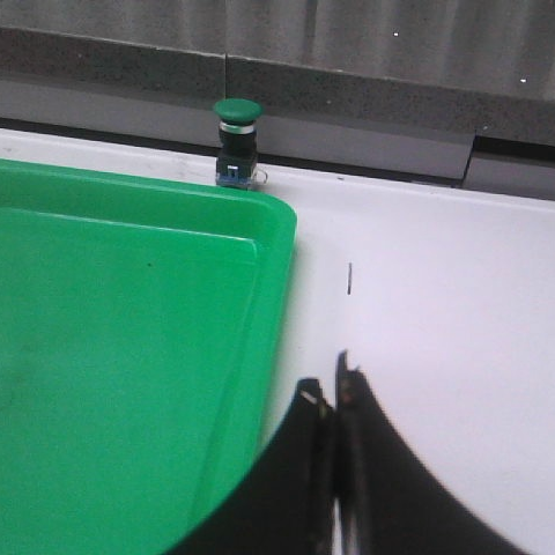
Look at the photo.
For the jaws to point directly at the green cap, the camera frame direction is up.
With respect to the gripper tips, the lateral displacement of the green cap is seventy-three millimetres left.
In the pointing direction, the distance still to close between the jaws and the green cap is three hundred fifty-six millimetres.
